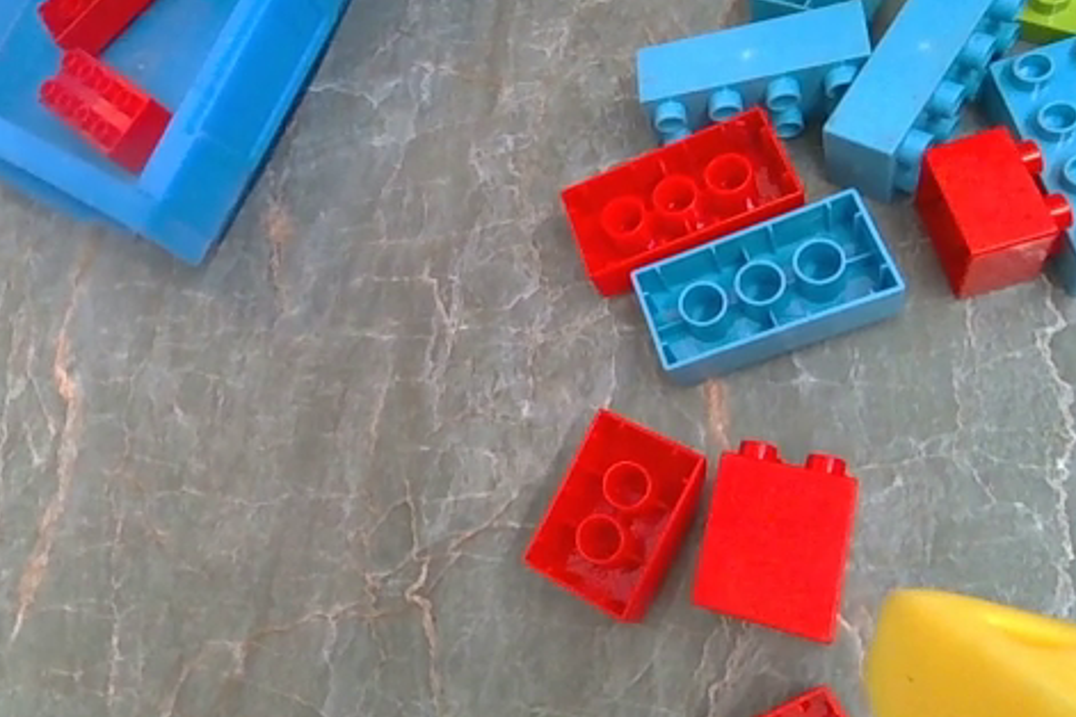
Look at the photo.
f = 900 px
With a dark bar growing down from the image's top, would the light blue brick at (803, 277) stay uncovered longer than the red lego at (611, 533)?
no
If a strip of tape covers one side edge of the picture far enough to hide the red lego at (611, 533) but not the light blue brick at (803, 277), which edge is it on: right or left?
left
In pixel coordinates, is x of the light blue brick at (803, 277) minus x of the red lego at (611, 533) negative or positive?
positive
